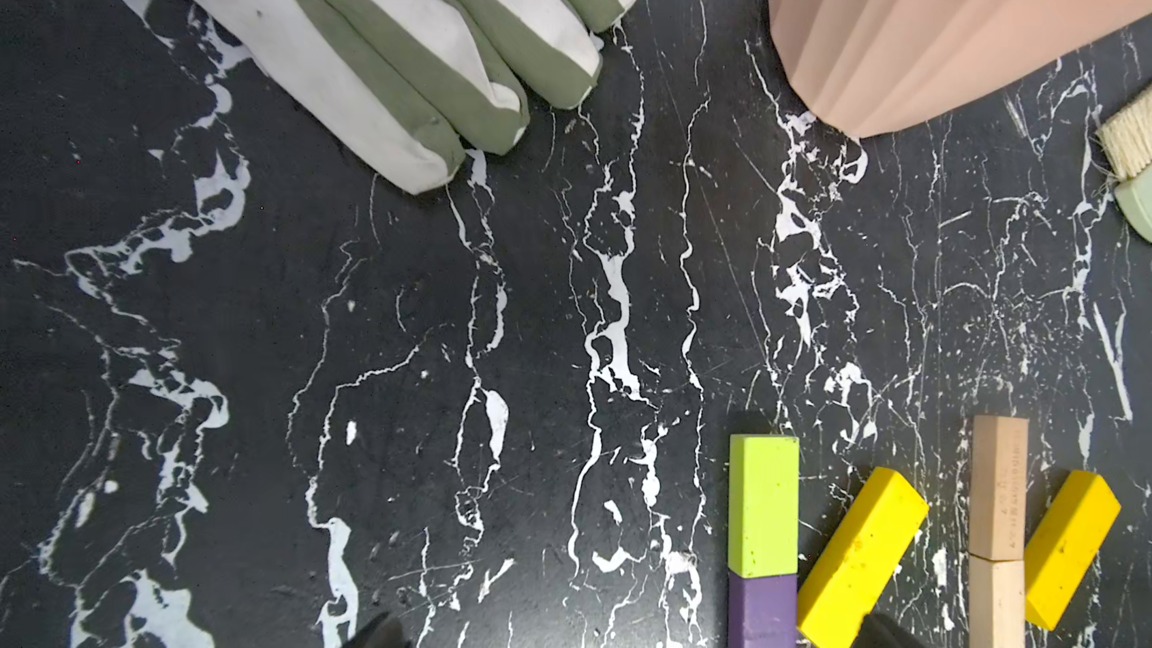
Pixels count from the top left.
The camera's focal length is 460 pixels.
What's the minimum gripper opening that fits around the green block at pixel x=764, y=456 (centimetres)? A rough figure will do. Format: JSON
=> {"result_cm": 3}
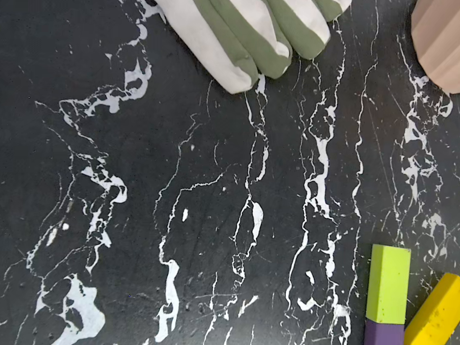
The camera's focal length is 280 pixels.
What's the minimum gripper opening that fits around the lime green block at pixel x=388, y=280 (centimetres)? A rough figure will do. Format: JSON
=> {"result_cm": 3}
